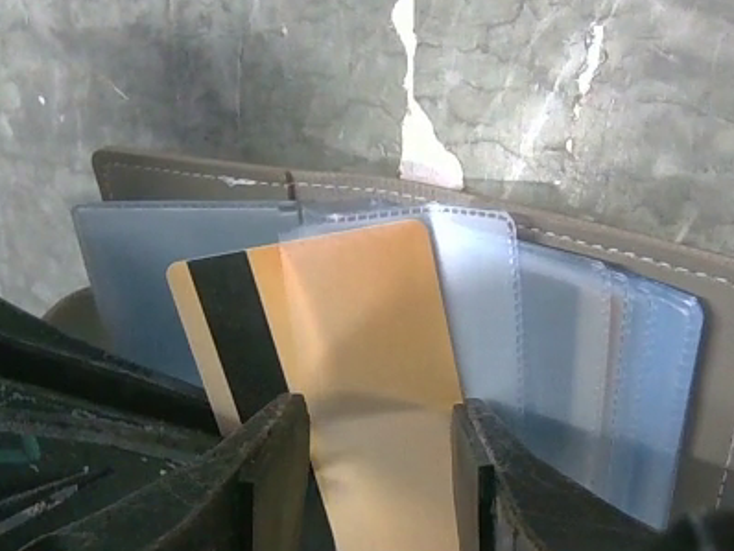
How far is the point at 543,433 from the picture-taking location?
13.6 centimetres

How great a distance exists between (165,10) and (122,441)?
0.336 feet

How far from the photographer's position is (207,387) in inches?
6.23

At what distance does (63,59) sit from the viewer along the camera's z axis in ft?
0.724

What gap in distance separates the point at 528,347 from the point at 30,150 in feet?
0.663

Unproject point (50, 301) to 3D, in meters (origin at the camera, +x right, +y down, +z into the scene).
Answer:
(-0.130, 0.011, 0.305)

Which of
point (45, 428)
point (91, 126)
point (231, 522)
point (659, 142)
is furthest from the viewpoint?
point (91, 126)

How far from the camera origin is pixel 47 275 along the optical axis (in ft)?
0.969

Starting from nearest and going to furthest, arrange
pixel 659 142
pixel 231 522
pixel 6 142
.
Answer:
1. pixel 231 522
2. pixel 659 142
3. pixel 6 142

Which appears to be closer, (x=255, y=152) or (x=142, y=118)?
(x=255, y=152)

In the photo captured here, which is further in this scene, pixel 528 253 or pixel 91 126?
pixel 91 126

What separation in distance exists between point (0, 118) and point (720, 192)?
24.5cm

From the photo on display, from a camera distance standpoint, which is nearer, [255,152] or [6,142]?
[255,152]

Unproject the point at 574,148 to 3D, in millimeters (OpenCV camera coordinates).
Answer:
(35, -21, 120)

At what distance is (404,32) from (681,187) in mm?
57

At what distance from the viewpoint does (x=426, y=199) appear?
145mm

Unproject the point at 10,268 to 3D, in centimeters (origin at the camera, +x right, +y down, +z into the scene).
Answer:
(-15.3, -0.3, 32.1)

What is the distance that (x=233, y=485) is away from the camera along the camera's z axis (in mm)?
97

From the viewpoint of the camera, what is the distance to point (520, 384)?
135mm

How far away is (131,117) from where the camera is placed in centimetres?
20.8

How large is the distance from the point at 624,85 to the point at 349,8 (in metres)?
0.057

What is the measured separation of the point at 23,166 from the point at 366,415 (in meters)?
0.180

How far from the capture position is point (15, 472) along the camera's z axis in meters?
0.141
